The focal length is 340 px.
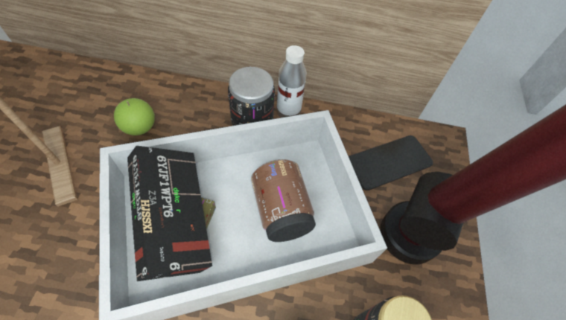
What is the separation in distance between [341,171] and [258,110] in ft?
0.587

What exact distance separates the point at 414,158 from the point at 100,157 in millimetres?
544

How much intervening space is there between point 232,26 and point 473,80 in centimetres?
142.3

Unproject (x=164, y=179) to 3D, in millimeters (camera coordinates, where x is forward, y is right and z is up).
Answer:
(490, -169, -28)

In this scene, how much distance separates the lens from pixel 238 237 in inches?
21.52

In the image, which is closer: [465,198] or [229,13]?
[465,198]

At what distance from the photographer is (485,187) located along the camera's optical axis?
0.363m

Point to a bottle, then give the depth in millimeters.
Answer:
(291, 83), 599 millimeters

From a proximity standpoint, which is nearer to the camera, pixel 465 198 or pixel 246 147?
pixel 465 198

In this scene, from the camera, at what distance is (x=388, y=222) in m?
0.540

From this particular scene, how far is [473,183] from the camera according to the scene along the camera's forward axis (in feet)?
1.234

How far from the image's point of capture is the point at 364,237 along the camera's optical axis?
519 mm

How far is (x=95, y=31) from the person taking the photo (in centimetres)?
102.0

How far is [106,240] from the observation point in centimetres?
46.0

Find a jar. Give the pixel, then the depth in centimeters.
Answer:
(282, 200), 49.5 centimeters

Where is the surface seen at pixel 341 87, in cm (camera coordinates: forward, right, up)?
(101.4, 17.5, 21.7)

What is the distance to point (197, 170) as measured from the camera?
0.608 meters

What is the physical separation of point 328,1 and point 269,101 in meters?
0.360

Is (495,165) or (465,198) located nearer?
(495,165)
